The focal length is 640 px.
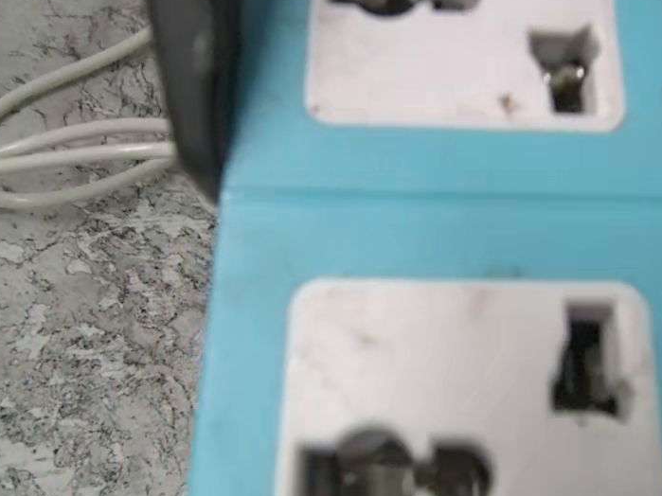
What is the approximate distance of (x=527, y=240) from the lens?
0.194ft

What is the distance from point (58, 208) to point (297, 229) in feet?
1.13

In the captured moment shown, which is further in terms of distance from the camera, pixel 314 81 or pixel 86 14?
pixel 86 14

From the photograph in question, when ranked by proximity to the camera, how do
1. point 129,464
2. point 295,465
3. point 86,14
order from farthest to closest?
1. point 86,14
2. point 129,464
3. point 295,465

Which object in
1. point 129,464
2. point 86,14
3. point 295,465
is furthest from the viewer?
point 86,14

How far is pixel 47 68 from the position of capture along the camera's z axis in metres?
0.45

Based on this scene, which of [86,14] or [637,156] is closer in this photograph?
[637,156]

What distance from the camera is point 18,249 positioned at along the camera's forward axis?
359 mm

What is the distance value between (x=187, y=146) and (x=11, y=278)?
31.3 centimetres

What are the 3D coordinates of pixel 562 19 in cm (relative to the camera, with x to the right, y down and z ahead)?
(2.6, -2.4, 6.8)

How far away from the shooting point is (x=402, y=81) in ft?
0.22

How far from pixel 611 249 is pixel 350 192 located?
2.6 centimetres

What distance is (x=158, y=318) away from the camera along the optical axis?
344 millimetres

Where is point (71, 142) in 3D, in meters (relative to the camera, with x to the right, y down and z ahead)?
(-0.143, -0.055, 0.411)

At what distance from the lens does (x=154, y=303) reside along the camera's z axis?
350 mm

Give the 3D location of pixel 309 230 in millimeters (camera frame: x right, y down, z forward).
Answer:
(-2, -1, 62)

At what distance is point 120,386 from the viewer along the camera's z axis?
32.0cm

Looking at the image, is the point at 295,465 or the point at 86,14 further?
the point at 86,14

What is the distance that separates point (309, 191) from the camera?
64 millimetres

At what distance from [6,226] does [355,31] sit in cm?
33.9

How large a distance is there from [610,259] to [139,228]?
0.34 m

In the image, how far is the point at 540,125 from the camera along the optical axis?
0.209 feet
